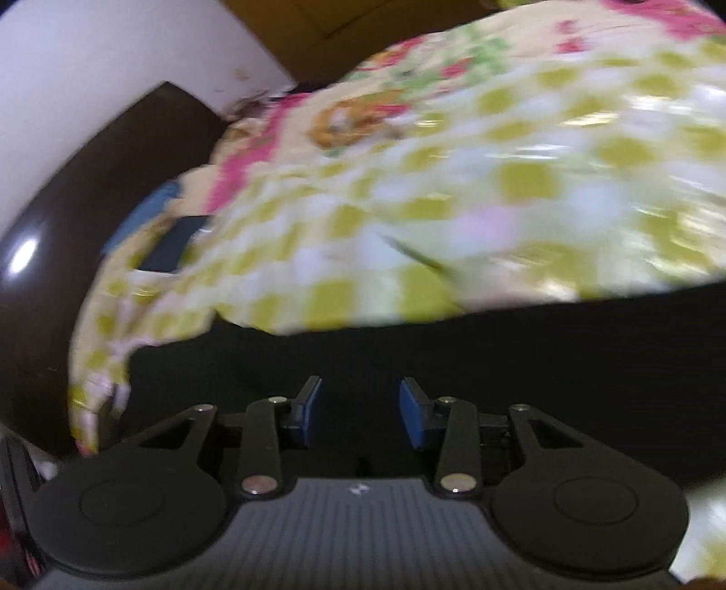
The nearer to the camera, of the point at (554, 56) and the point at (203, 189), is the point at (554, 56).
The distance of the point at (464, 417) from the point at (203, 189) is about 108.3 centimeters.
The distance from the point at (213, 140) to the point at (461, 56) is 115.5 centimeters.
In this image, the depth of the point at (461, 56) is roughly 63.1 centimeters.
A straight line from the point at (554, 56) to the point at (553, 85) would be 11.3 centimeters long.
